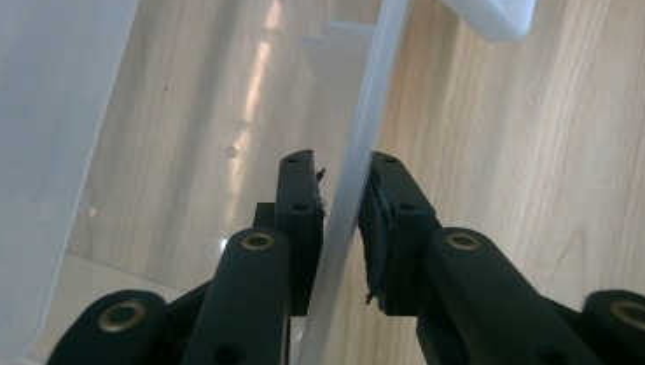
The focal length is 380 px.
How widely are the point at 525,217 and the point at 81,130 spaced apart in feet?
0.74

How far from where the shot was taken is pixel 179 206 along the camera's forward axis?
187mm

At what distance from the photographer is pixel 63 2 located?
21.0 centimetres

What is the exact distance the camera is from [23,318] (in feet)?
0.64

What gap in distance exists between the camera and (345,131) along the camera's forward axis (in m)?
0.18

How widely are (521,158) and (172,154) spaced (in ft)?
0.54

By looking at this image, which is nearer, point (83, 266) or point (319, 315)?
point (319, 315)

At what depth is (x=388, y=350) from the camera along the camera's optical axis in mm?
163

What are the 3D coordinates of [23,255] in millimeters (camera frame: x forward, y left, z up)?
(200, 165, -41)

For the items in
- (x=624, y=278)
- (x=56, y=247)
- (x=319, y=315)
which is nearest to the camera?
(x=319, y=315)

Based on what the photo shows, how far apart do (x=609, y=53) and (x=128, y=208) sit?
0.23 meters

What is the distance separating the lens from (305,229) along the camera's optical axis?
3.25 inches

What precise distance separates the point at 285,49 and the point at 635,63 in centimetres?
15.1

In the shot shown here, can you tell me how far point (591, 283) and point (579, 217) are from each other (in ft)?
0.09

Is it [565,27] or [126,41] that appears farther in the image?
[126,41]

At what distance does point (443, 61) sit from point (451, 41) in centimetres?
1.1

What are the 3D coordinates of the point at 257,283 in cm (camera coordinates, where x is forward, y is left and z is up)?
(6.5, 1.1, -1.8)

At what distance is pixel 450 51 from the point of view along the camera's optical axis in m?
0.17

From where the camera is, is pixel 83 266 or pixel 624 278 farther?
pixel 83 266

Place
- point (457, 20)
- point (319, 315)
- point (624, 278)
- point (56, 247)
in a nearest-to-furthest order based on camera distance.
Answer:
point (319, 315)
point (624, 278)
point (457, 20)
point (56, 247)

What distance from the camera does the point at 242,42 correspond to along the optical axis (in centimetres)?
19.2

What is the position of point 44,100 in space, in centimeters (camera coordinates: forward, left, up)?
(20.8, 15.8, 4.7)

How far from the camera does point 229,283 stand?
65 mm
